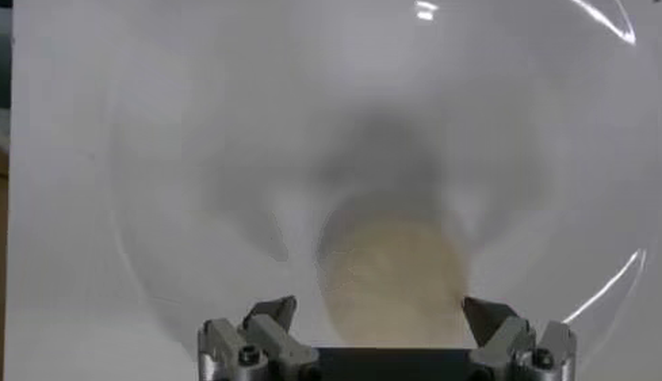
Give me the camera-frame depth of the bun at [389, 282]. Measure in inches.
9.7 in

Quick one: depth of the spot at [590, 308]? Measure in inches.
10.5 in

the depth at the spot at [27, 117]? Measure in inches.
10.9 in

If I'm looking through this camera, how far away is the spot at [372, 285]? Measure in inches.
9.8 in

